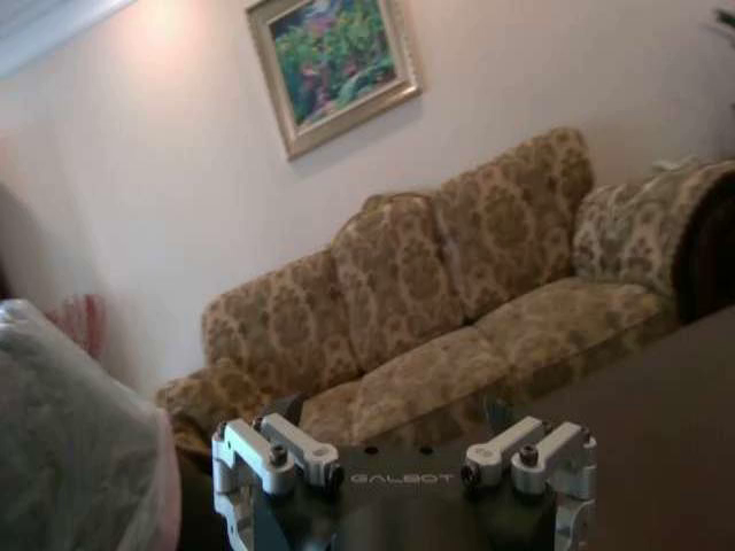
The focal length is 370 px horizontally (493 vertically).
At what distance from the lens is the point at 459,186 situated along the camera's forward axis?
179.3cm

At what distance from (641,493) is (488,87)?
1844 millimetres

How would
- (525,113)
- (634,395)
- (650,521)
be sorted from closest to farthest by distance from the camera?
(650,521), (634,395), (525,113)

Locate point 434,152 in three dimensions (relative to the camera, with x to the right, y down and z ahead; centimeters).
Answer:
(35.0, -53.2, 205.3)

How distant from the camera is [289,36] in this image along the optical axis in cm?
203.2

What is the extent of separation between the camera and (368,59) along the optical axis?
6.666 feet

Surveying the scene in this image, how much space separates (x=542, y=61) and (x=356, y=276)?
1.32m

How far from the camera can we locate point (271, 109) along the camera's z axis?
6.810 feet

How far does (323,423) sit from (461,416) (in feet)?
1.71

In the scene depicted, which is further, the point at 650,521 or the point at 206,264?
the point at 206,264

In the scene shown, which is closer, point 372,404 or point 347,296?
point 372,404

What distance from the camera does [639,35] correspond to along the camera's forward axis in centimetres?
195.7

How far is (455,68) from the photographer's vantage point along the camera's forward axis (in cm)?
202.0

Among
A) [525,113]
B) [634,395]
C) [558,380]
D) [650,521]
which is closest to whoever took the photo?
[650,521]

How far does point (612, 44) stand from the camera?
77.42 inches

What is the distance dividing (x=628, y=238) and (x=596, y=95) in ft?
3.17

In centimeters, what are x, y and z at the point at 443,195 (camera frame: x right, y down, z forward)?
(35.4, -31.1, 181.3)

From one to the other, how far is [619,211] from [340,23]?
152.6 cm

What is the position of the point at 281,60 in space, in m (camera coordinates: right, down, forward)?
(-0.489, -0.909, 2.045)

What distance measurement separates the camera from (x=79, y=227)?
2.18 metres

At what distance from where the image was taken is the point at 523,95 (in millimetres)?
2008

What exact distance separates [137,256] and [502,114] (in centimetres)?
216.5

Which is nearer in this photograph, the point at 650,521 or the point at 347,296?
the point at 650,521
